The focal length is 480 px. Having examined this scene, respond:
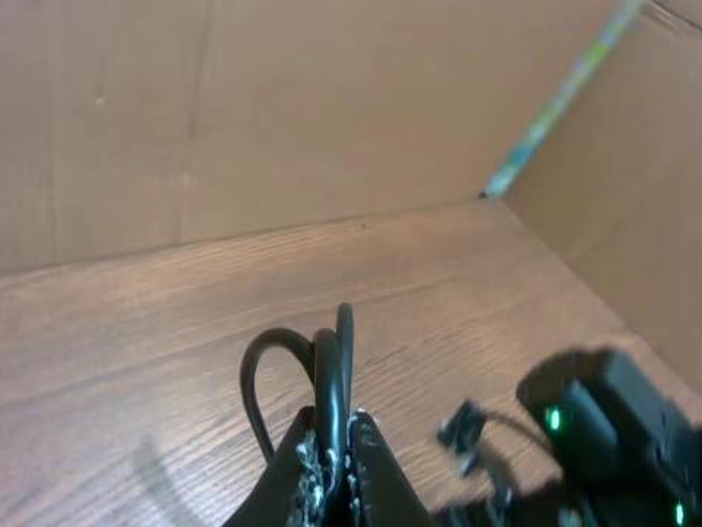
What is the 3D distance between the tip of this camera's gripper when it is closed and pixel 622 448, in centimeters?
26.3

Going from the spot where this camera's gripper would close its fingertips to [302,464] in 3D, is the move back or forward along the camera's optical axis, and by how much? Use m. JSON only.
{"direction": "back", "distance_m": 0.027}

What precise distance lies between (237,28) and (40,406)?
16.75 inches

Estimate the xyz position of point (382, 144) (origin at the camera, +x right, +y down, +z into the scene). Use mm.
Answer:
(49, -186, 746)

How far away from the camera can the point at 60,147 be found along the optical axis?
470mm

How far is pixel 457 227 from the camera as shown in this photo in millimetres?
945

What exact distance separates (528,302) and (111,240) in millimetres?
684

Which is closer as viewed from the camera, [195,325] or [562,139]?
[195,325]

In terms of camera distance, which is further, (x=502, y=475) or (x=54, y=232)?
(x=54, y=232)

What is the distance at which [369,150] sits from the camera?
0.739 meters

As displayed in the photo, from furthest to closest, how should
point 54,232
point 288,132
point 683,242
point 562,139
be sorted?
point 562,139
point 683,242
point 288,132
point 54,232

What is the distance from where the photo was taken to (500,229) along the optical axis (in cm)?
100.1

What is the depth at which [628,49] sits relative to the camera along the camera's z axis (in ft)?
2.743

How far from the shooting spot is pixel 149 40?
0.445 m

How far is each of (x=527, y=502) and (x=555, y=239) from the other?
78.5cm

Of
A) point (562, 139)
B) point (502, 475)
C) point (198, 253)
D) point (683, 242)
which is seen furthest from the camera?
point (562, 139)

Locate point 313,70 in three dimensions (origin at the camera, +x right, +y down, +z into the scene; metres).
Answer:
(-0.045, -0.232, 0.573)

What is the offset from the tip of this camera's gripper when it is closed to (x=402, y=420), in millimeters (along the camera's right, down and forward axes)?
(67, 163, 499)

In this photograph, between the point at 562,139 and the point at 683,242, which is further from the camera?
the point at 562,139

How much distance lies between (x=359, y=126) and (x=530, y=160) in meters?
0.500

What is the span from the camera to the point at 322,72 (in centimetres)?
58.1

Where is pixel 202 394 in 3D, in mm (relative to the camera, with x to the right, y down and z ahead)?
(-166, 146, 525)

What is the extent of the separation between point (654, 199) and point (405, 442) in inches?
25.10

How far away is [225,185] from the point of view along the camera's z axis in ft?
2.065

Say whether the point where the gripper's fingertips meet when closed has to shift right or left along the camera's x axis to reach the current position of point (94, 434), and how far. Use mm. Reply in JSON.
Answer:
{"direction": "left", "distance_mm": 249}

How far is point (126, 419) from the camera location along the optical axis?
1.568 feet

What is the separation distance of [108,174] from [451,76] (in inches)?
19.64
